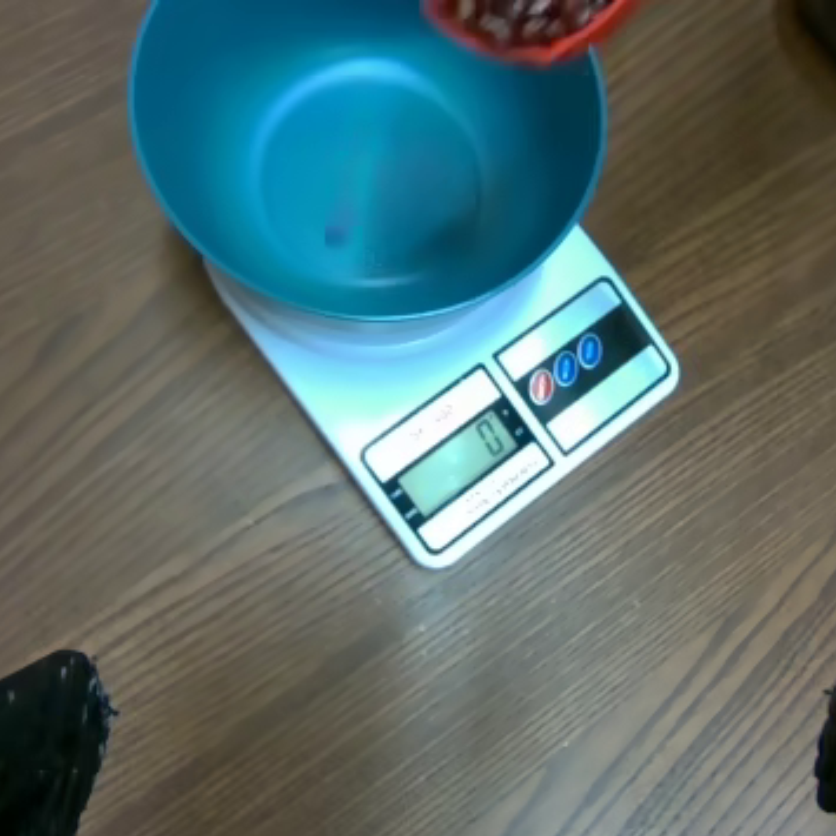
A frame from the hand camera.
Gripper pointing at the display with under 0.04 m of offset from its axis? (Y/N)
N
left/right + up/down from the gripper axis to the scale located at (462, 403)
0.007 m left / 0.065 m down
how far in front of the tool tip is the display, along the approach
0.223 m
